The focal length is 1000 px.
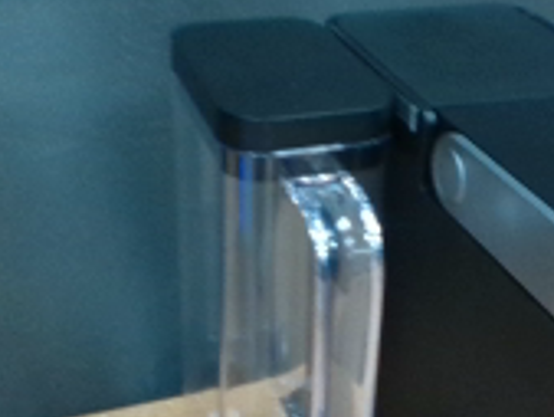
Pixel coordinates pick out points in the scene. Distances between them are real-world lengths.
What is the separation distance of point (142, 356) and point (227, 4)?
25.2 centimetres

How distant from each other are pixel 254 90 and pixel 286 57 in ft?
0.13

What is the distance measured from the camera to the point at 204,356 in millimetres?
503

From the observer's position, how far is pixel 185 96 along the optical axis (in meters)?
0.46

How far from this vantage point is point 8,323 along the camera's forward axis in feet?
2.18

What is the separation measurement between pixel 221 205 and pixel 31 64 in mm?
216

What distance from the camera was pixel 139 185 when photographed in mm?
645

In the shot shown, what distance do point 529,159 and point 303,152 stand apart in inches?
3.65

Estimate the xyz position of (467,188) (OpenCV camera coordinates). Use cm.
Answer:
(7.3, -0.8, 38.2)

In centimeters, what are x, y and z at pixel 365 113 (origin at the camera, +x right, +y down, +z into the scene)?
(3.6, -3.9, 41.1)

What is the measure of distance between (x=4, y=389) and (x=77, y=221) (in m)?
0.13

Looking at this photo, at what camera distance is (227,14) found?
608mm

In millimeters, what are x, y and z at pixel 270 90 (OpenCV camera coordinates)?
(-3, -50, 423)

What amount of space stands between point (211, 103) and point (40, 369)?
33.6 centimetres

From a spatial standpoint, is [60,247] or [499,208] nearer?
[499,208]

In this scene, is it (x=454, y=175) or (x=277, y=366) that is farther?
(x=277, y=366)

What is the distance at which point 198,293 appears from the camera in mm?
503

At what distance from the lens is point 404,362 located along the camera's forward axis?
45.9 centimetres

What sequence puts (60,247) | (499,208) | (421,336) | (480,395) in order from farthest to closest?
(60,247)
(421,336)
(480,395)
(499,208)

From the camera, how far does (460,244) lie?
0.39 meters

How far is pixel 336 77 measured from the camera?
0.44 metres

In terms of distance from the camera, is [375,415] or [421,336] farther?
[375,415]

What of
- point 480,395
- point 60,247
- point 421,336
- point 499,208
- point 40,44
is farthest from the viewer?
point 60,247
